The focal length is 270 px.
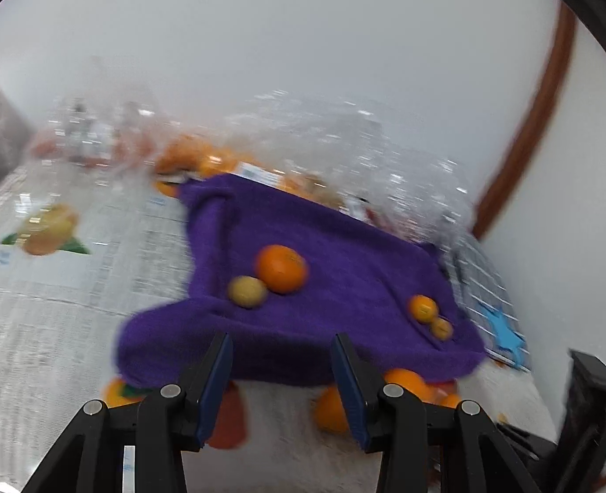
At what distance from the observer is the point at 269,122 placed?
374 mm

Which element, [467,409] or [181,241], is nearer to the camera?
[467,409]

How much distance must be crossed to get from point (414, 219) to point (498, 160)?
1.488 ft

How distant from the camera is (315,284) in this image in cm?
26.1

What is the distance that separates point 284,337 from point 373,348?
0.07 meters

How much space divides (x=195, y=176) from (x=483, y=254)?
1.995 feet

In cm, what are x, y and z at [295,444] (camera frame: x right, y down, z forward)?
(-0.2, 11.8, 13.1)

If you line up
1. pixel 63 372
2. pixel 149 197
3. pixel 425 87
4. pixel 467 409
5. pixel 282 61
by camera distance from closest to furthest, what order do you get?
pixel 467 409
pixel 63 372
pixel 149 197
pixel 282 61
pixel 425 87

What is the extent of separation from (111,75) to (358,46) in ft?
1.33

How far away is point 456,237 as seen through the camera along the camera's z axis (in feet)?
1.42

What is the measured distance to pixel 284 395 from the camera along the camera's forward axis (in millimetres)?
158

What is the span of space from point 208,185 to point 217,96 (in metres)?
0.21

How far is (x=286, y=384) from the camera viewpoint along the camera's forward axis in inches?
6.48

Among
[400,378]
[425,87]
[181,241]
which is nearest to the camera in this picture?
[400,378]

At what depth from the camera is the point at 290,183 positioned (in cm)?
36.2

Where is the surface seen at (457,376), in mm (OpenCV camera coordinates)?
(176, 139, 241)

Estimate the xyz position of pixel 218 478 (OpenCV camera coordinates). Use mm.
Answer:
(-41, 117, 95)

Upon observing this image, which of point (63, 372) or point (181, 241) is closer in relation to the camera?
point (63, 372)

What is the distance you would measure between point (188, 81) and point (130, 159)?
0.633 ft

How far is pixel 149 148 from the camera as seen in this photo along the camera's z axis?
0.837ft

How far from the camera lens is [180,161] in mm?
323

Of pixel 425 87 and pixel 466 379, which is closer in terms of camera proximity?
pixel 466 379

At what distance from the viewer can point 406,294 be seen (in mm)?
330
